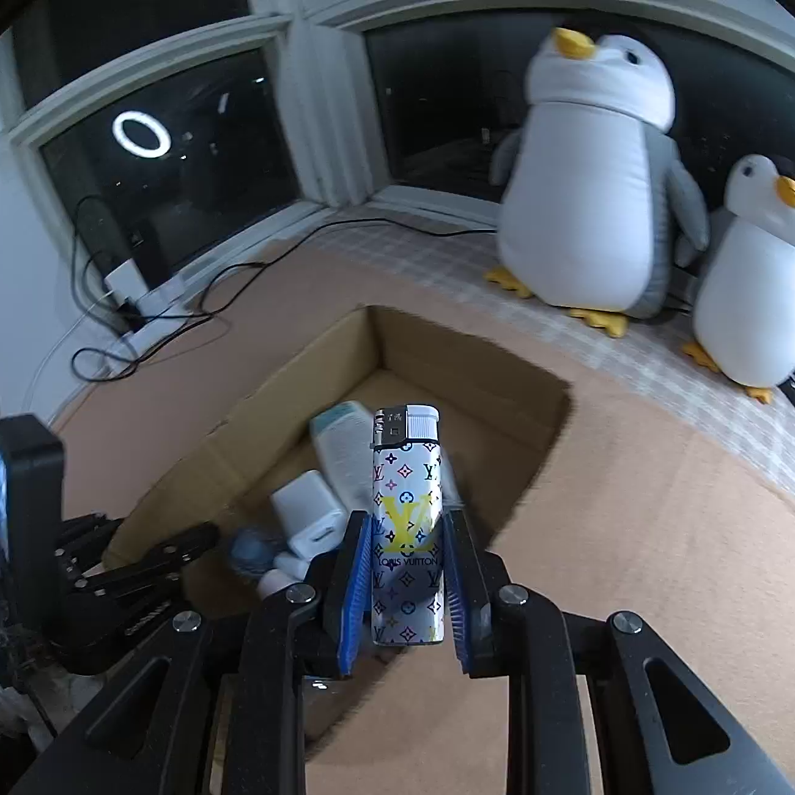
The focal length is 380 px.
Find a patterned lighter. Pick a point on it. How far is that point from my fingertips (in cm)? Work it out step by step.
Where the fingertips would meet: at (409, 528), depth: about 12.9 cm
Patterned lighter: at (405, 545), depth: about 11.0 cm
Ahead = object depth - fingertip depth = 11.0 - 12.9 = -1.9 cm
Right of the fingertips: about -0.1 cm
Down from the fingertips: about 0.0 cm
Distance = sqrt(ahead^2 + right^2 + down^2) = sqrt((-1.9)^2 + (-0.1)^2 + 0.0^2) = 1.9 cm
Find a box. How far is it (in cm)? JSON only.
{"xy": [504, 410], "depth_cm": 24.2}
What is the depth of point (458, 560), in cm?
9.0
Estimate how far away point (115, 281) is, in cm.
34.8
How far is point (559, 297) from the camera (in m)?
0.32
